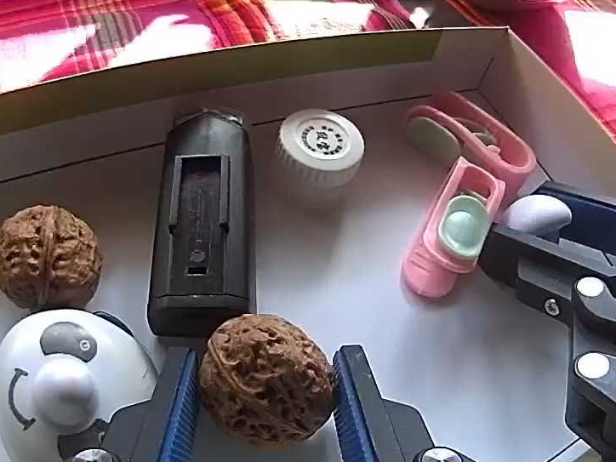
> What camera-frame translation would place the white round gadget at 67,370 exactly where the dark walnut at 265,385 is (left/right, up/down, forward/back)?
Right by 4.1 centimetres, then down by 0.3 centimetres, then forward by 0.4 centimetres.
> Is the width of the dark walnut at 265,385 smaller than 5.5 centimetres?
Yes.
